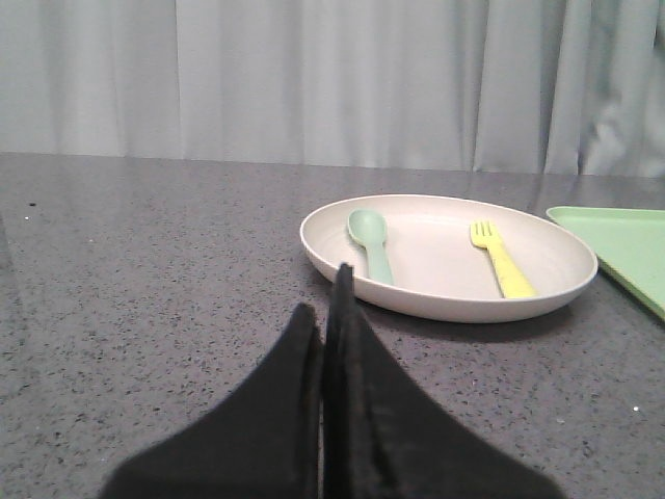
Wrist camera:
1. Give the pixel coordinates of the fork. Answer 'null' if you can't see it.
(499,259)
2. From this vantage point, how far off is the grey-green spoon (cm)? Answer 'null' if you can't see it.
43.6cm.
